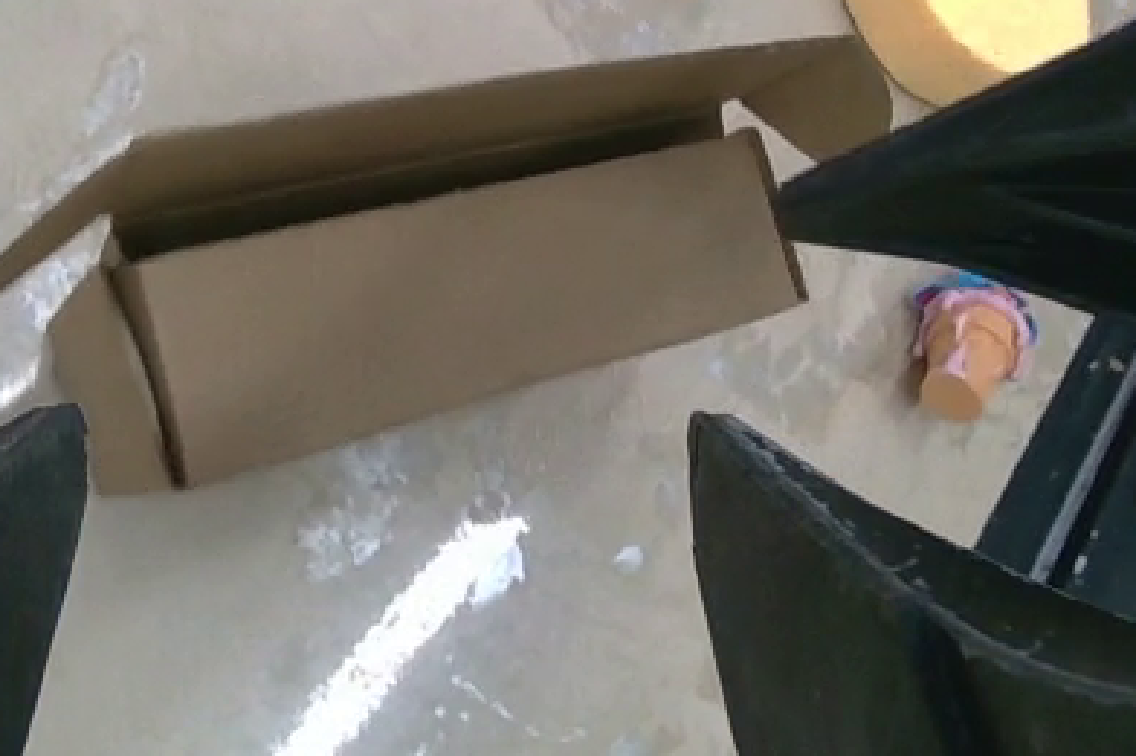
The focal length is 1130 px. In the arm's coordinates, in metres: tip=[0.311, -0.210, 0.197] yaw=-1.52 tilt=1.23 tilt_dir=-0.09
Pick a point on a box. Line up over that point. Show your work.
Box: at (331, 276)
Going straight down, the gripper lands at: (159, 561)
Gap right in the image ≈ 0.018 m
Gap up in the image ≈ 0.052 m
Image right, in the arm's axes = (cos(yaw), sin(yaw)) = (cos(-1.52), sin(-1.52)) = (0.051, -0.999)
Image up, in the arm's axes = (-sin(yaw), cos(yaw)) = (0.999, 0.051)
Move = gap right × image right + gap up × image up = 0.018 × (0.051, -0.999) + 0.052 × (0.999, 0.051) = (0.053, -0.015) m
Goal = tip + move = (0.311, -0.210) + (0.053, -0.015) = (0.364, -0.225) m
Distance to move = √(0.053² + (-0.015)²) = 0.055 m
Lined up before the move (within 0.02 m)? 0.055 ≥ 0.02, so no
